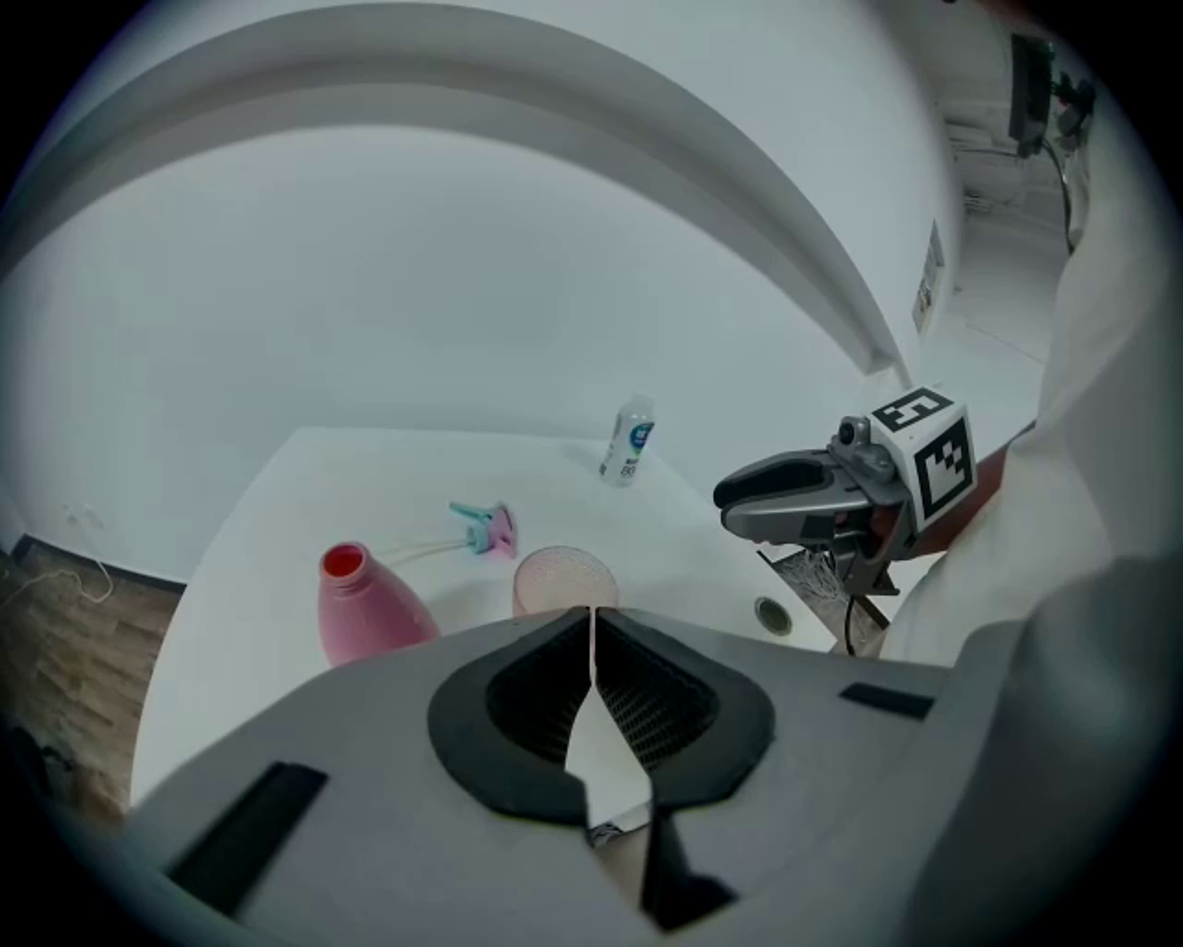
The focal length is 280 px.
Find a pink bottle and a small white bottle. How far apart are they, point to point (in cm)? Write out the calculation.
Pink bottle: pixel (372, 613), depth ≈ 11.4 cm
Small white bottle: pixel (634, 418), depth ≈ 46.9 cm
Difference in the image plane ≈ 24.9 cm
Depth difference = 46.9 − 11.4 = 35.5 cm
Total distance = √(difference in the image plane² + depth difference²) = √(24.9² + 35.5²) = 43.4 cm
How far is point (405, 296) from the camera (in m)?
0.407
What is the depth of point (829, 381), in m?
1.007
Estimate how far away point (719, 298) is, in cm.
63.6
